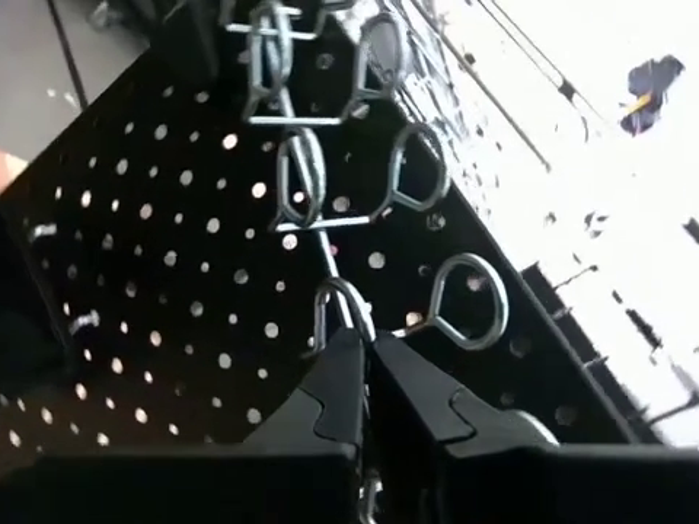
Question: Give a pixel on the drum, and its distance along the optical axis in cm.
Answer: Can't see any drum.

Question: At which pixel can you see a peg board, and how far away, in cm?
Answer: (182, 291), 19.7 cm

